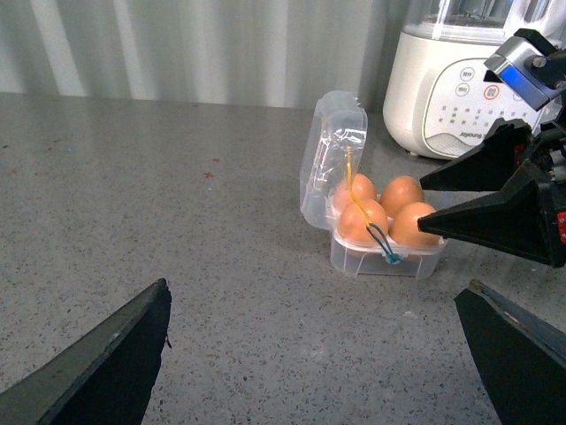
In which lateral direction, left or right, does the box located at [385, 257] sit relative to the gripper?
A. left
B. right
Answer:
B.
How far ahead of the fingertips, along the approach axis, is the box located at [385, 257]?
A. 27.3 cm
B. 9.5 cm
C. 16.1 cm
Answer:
C.
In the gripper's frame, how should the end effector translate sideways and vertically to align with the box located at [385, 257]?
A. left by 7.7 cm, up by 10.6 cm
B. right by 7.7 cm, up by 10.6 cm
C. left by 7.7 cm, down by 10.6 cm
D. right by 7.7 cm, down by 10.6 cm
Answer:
D.
